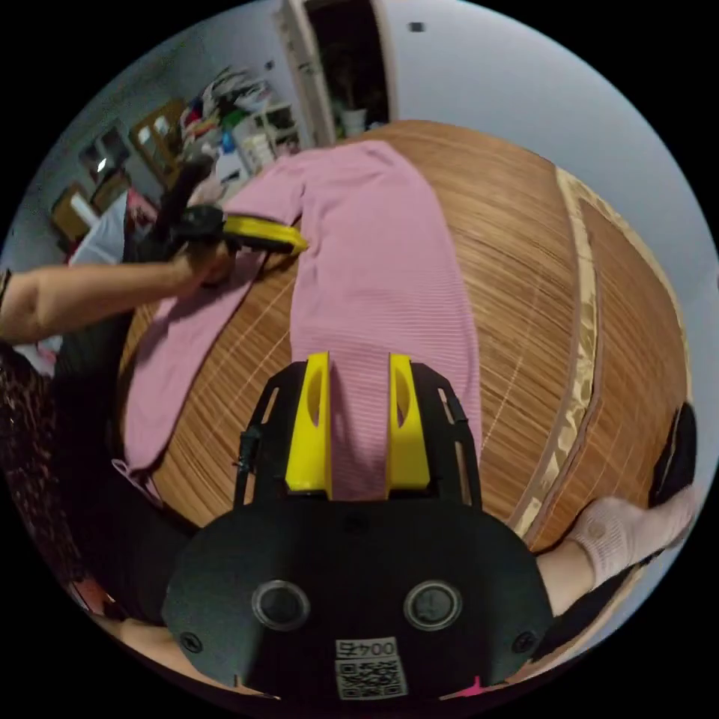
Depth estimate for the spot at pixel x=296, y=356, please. Roughly 9.3 in.
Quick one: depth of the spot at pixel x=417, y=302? Roughly 9.6 in.
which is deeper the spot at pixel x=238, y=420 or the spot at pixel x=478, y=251 The spot at pixel x=478, y=251.
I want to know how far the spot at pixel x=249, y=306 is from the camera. Roughly 10.9 in.
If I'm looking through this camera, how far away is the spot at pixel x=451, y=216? Roughly 11.4 in.
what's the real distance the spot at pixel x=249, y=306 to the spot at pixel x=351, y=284 Roughly 6.1 in.
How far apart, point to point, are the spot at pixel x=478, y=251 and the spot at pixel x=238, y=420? Roughly 16.0 in.
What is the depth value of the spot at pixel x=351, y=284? Roughly 10.3 in.
